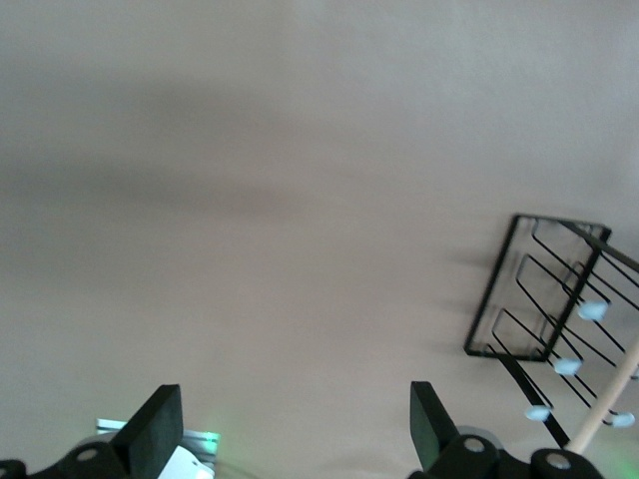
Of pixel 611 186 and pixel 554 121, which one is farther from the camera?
pixel 611 186

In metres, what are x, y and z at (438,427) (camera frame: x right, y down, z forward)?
(0.035, 0.055, 0.116)

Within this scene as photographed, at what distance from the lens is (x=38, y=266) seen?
50.2 centimetres

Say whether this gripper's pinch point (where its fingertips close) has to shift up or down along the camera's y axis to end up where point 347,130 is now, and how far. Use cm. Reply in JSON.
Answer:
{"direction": "up", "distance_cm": 19.3}

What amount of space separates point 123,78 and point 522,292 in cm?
57.3

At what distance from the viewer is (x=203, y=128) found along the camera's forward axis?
437mm

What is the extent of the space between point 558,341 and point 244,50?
23.47 inches

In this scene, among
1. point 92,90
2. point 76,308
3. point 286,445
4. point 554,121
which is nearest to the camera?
point 92,90

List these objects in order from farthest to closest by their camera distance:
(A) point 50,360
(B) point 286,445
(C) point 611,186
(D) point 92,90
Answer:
(B) point 286,445
(A) point 50,360
(C) point 611,186
(D) point 92,90

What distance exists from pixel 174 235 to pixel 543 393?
627 millimetres

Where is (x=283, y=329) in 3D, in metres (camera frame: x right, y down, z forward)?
(-0.057, 0.124, 0.559)

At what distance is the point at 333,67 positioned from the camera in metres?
0.415

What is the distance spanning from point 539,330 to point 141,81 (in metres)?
0.627

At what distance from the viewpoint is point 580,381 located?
1.920 feet

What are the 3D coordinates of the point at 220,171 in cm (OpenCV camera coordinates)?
(-12.1, -8.6, 45.8)

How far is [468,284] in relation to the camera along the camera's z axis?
0.539 metres

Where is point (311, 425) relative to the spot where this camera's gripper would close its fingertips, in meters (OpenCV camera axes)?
(-0.009, 0.242, 0.480)

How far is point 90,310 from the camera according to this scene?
533 millimetres

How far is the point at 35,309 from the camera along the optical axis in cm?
52.9

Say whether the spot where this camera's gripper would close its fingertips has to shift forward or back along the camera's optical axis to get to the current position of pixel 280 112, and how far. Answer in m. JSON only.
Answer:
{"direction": "forward", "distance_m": 0.269}

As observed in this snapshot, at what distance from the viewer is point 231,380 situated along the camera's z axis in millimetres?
596

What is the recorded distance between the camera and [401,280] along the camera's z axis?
1.744 feet

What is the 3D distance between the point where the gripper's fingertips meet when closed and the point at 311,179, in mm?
333

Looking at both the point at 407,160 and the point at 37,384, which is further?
the point at 37,384

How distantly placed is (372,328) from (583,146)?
1.170ft

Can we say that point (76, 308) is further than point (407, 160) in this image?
Yes

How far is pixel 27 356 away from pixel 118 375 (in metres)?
0.129
